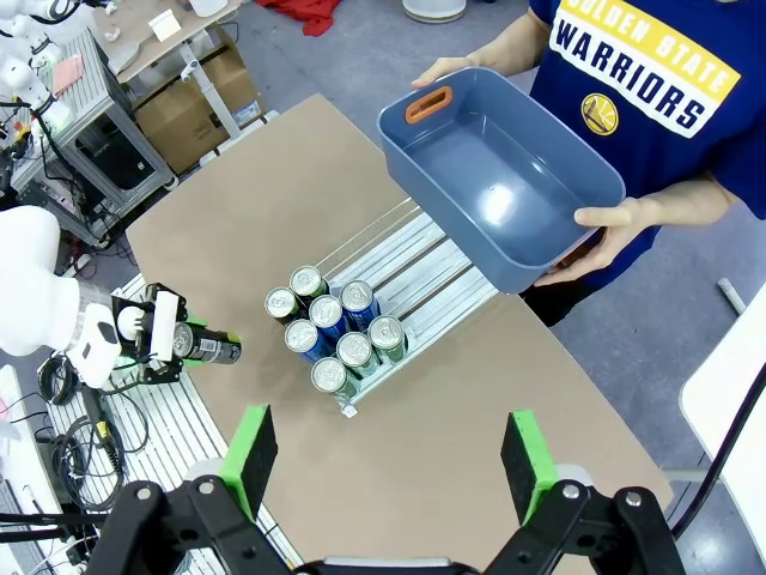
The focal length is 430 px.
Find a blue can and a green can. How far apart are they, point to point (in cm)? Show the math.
Blue can: pixel (357, 298), depth ~ 65.2 cm
Green can: pixel (387, 334), depth ~ 62.9 cm
Difference across the image ~ 6.9 cm
Depth difference = 65.2 - 62.9 = 2.3 cm
Distance = sqrt(difference across the image**2 + depth difference**2) = sqrt(6.9**2 + 2.3**2) = 7.3 cm
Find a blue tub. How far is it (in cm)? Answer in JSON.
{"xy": [500, 174], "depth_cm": 58.4}
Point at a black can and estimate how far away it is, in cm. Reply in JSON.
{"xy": [198, 344], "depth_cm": 57.6}
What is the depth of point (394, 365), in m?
0.747
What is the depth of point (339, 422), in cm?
73.3
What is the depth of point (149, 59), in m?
1.341
